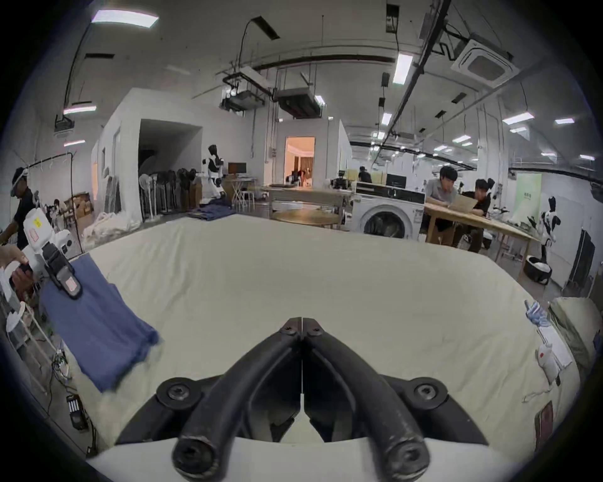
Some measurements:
Of the point at [166, 138] and the point at [169, 282], which has the smaller depth?
A: the point at [166, 138] B: the point at [169, 282]
-> B
Guess how far the point at [246, 147] is from the lens.
A: 320 centimeters B: 184 centimeters C: 964 centimeters D: 555 centimeters
-> D
Farther one, the point at [179, 131] or the point at [250, 292]?
A: the point at [250, 292] B: the point at [179, 131]
-> B
From this vantage point, how far off is the point at [402, 144]?
A: 632 centimeters B: 1027 centimeters
-> A
Check whether the distance from the camera to the point at [245, 93] is below 200 centimeters.
A: No B: Yes
-> A
What is the Euclidean distance between the point at [245, 93] and the point at [179, 131]?
A: 220 centimeters B: 133 centimeters
-> A
What is the Euclidean distance between the point at [246, 147] and the point at [250, 292]?
A: 391 centimeters B: 237 centimeters C: 644 centimeters D: 144 centimeters
-> C
What is the direct line distance between the point at [402, 144] and the point at [166, 138]?
A: 1360 centimeters B: 2055 centimeters C: 899 centimeters D: 3106 centimeters
-> C
